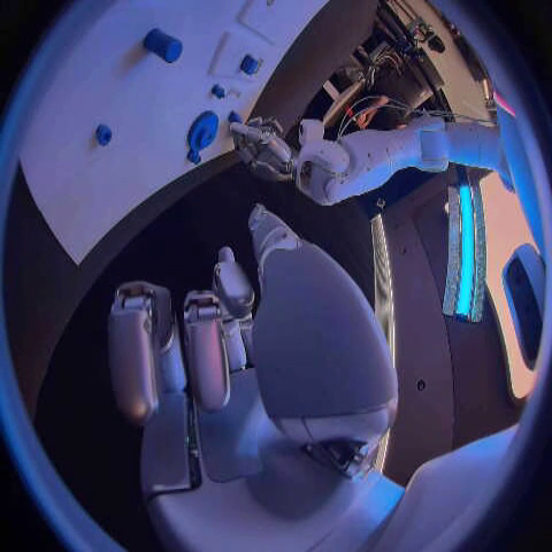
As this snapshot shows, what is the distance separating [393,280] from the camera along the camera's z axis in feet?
5.03

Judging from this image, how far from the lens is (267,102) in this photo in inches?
11.82

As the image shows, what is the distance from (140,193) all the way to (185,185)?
5.52 inches

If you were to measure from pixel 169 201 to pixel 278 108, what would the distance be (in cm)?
38.5

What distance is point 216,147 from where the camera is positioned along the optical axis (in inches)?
11.38

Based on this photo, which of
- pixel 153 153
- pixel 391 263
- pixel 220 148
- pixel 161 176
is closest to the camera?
pixel 153 153

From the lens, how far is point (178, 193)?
0.30 metres

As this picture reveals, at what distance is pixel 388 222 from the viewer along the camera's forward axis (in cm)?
205.9

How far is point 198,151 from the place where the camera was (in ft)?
0.73

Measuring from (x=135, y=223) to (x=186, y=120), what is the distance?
17.9cm

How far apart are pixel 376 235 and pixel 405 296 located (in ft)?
3.70

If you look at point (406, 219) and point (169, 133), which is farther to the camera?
point (406, 219)

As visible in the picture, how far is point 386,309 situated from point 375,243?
1.04m

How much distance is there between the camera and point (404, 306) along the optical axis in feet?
4.17

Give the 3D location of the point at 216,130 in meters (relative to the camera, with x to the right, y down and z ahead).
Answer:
(-0.097, -0.206, 0.218)

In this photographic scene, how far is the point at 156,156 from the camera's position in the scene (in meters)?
0.16

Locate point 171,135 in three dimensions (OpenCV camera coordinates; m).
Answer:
(-0.143, -0.162, 0.159)

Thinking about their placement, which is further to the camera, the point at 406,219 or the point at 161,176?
the point at 406,219

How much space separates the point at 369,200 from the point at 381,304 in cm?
159.8

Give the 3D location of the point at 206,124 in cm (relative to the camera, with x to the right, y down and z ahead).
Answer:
(-10.4, -19.4, 19.0)

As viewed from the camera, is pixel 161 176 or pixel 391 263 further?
pixel 391 263

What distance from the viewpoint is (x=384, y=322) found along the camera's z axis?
1373 millimetres

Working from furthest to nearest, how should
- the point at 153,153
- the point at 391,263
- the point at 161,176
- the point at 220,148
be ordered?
the point at 391,263 → the point at 220,148 → the point at 161,176 → the point at 153,153
